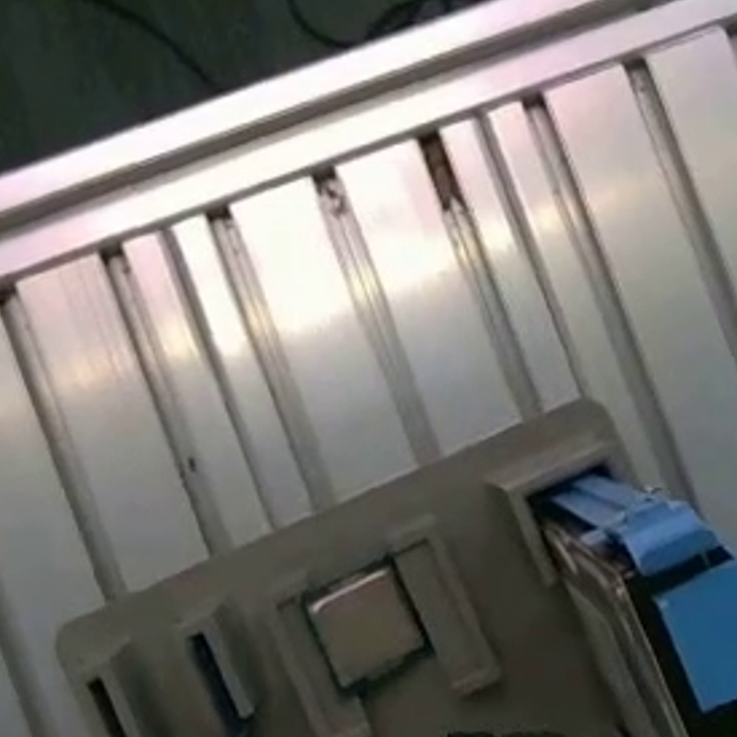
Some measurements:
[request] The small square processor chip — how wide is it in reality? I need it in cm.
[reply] 3.1 centimeters.
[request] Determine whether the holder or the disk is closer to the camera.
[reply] The disk.
